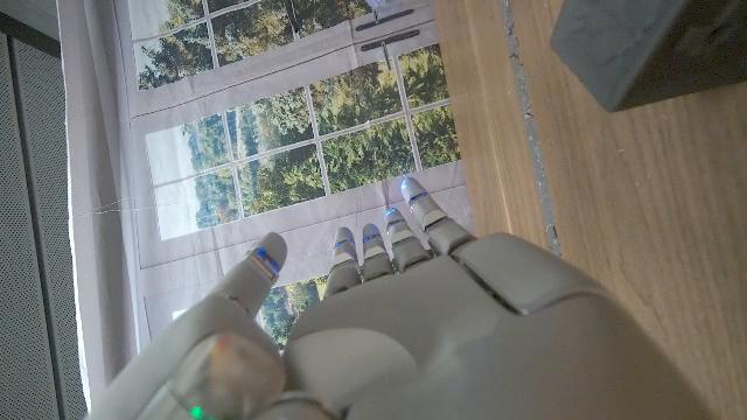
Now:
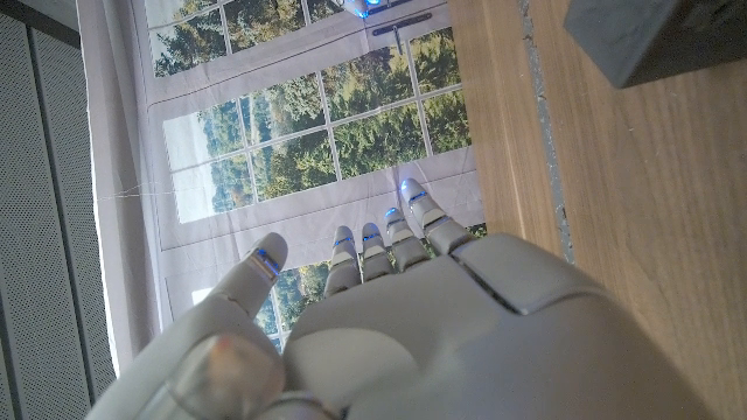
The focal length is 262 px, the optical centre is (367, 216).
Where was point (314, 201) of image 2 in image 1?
[302, 216]
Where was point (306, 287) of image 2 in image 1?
[293, 306]
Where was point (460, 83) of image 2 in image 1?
[448, 98]
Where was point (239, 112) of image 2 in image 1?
[225, 126]
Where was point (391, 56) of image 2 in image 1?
[380, 71]
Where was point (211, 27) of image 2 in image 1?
[198, 40]
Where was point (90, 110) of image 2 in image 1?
[68, 122]
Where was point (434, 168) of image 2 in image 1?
[424, 182]
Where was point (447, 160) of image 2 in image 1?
[437, 174]
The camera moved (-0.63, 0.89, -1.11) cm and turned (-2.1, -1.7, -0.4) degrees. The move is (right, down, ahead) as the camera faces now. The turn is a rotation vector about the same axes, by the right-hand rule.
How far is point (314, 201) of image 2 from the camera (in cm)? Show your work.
Same point in image 1: (302, 216)
Lens distortion: small
Corrected for the turn = (302, 216) rotated by (2.1, 1.7, 0.4) degrees = (310, 206)
Disparity in y = 206 - 201 = 5 px, too small to triangulate
Estimated depth ~ 57.5 cm
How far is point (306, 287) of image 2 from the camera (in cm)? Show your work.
Same point in image 1: (293, 306)
Lens distortion: small
Corrected for the turn = (293, 306) rotated by (2.1, 1.7, 0.4) degrees = (302, 294)
Disparity in y = 294 - 287 = 7 px, too small to triangulate
Estimated depth ~ 57.0 cm
